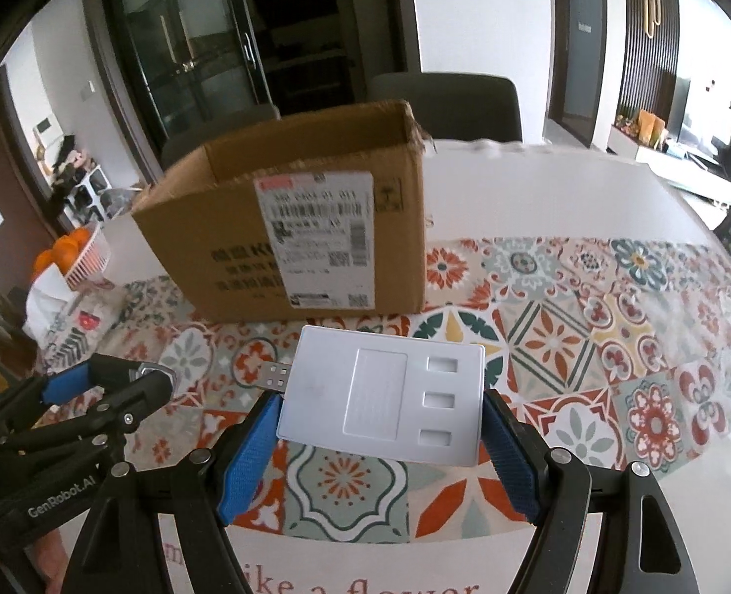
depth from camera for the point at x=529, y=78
I'd estimate 97.8 cm.
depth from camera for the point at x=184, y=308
I'd estimate 33.5 cm.
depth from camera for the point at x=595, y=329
I'd estimate 23.2 cm.
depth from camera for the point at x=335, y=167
I'd estimate 16.7 cm.
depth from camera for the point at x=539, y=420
I'd estimate 19.4 cm.
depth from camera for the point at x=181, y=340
I'd estimate 30.1 cm.
